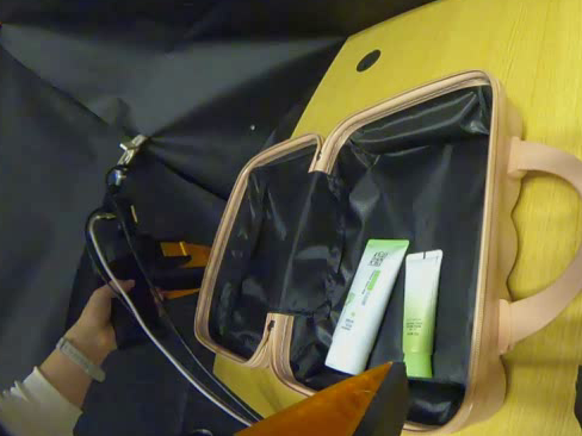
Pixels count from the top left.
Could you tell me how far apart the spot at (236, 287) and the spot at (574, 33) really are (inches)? 21.7 inches.
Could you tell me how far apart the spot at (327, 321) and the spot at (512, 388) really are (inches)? 7.7 inches.
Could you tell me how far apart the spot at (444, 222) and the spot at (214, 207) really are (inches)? 27.6 inches.
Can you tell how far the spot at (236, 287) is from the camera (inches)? 20.6 inches.
